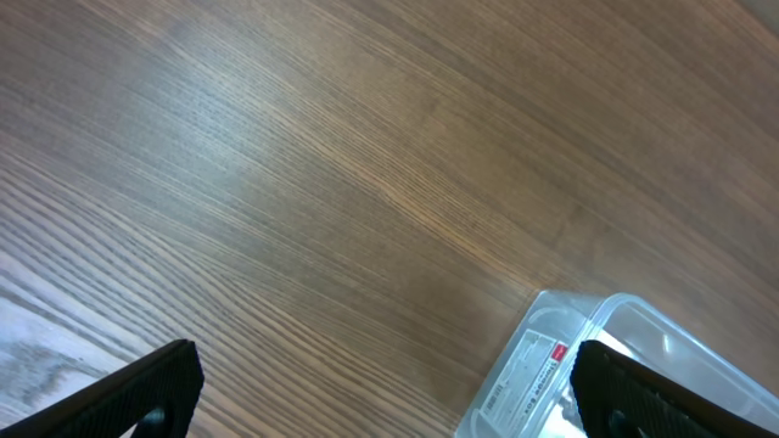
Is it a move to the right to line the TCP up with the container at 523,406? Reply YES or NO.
YES
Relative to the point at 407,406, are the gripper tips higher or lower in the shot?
higher
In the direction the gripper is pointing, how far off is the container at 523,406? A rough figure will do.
0.12 meters
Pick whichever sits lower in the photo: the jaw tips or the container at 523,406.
the container at 523,406
